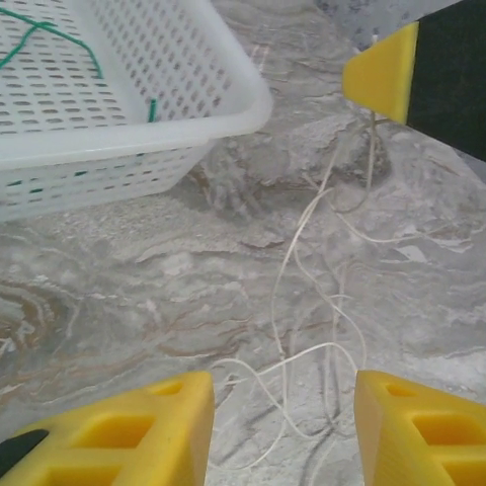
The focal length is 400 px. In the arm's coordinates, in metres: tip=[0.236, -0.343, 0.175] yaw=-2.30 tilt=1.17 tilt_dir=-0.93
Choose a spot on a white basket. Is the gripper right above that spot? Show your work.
White basket: at (72, 142)
Spot straight below the gripper: (156, 482)
Error right in the picture ≈ -0.078 m
Error up in the picture ≈ 0.106 m
Picture right, in the arm's axes = (cos(yaw), sin(yaw)) = (cos(-2.30), sin(-2.30)) = (-0.666, -0.746)
Picture up, in the arm's axes = (-sin(yaw), cos(yaw)) = (0.746, -0.666)
Move = error right * picture right + error up * picture up = -0.078 * (-0.666, -0.746) + 0.106 * (0.746, -0.666) = (0.131, -0.012) m
Goal = tip + move = (0.236, -0.343) + (0.131, -0.012) = (0.367, -0.355) m
Distance to move = sqrt(0.131^2 + (-0.012)^2) = 0.132 m
Lined up (within 0.02 m)? 0.132 >= 0.02, so no
